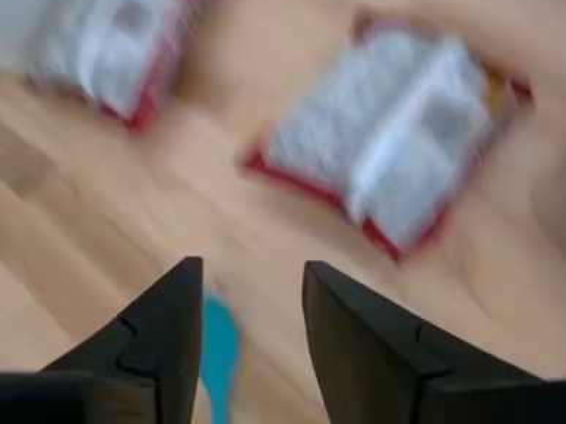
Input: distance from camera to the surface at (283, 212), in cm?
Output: 31.2 cm
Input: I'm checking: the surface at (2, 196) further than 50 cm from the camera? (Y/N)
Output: N
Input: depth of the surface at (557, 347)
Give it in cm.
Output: 28.0 cm
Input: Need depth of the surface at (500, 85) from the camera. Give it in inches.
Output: 11.3 in
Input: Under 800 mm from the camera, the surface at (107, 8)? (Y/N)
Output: Y
